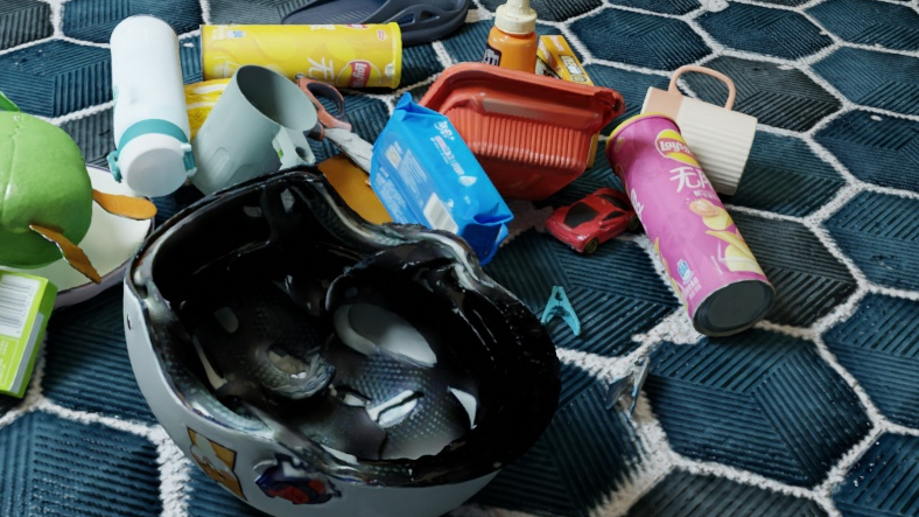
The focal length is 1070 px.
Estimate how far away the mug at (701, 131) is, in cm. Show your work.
Edge pixels: (648, 88), (739, 182)
Real span across the view ~ 12.7 cm
Span in pixels = sqrt((739 - 648)**2 + (182 - 88)**2) = 131 px
Distance = focal length * real span / span in pixels = 1070 * 12.7 / 131 = 103.7 cm
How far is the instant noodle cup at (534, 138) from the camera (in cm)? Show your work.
Edge pixels: (419, 101), (597, 136)
Real span across the view ~ 16.2 cm
Span in pixels = sqrt((597 - 419)**2 + (136 - 101)**2) = 181 px
Distance = focal length * real span / span in pixels = 1070 * 16.2 / 181 = 95.8 cm
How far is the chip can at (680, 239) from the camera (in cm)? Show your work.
Edge pixels: (632, 117), (744, 328)
Real span across the view ~ 20.5 cm
Span in pixels = sqrt((744 - 632)**2 + (328 - 117)**2) = 239 px
Distance = focal length * real span / span in pixels = 1070 * 20.5 / 239 = 91.8 cm
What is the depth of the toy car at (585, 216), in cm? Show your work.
Edge pixels: (550, 234), (626, 196)
Real span across the view ~ 7.7 cm
Span in pixels = sqrt((626 - 550)**2 + (234 - 196)**2) = 85 px
Distance = focal length * real span / span in pixels = 1070 * 7.7 / 85 = 96.9 cm
